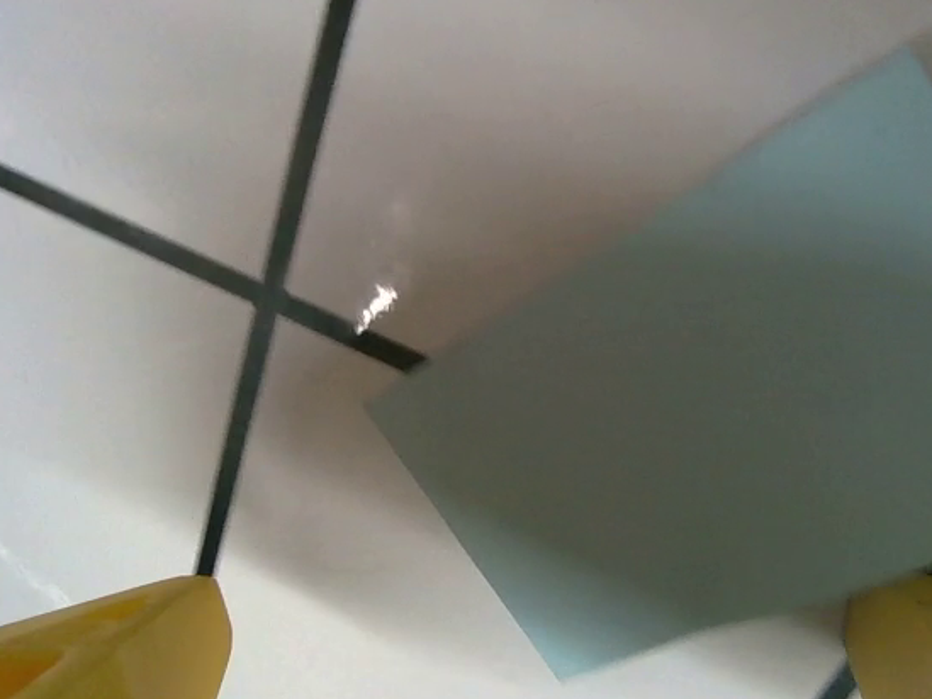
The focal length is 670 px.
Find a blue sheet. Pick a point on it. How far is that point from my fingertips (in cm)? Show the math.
Where the fingertips would meet: at (533, 610), depth ~ 9.3 cm
Blue sheet: at (741, 391), depth ~ 8.5 cm
Forward = object depth - fingertip depth = 8.5 - 9.3 = -0.8 cm
Right of the fingertips ~ 2.6 cm
Down from the fingertips ~ -3.1 cm
Straight-line distance = sqrt(forward**2 + right**2 + down**2) = sqrt((-0.8)**2 + 2.6**2 + (-3.1)**2) = 4.1 cm
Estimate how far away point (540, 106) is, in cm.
8.2
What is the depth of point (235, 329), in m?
0.10
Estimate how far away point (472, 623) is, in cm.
10.9
